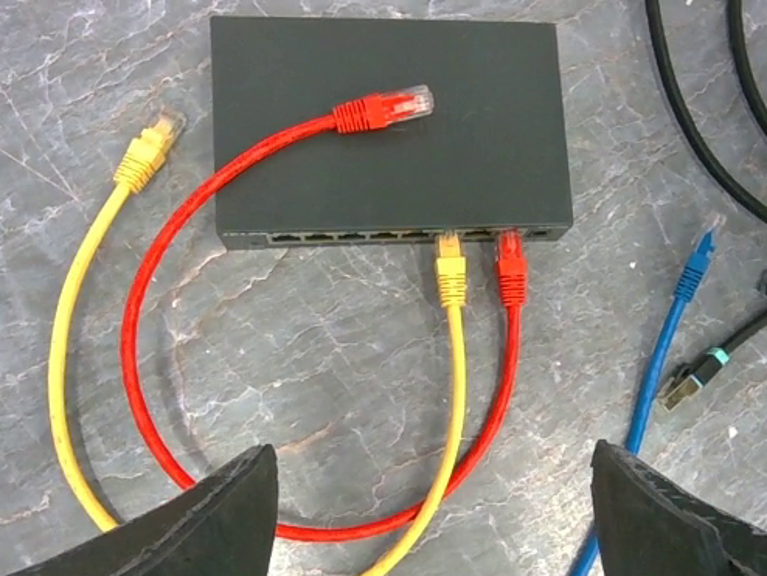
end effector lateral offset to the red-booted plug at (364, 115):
0.03 m left
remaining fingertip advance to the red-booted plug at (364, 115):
0.19 m
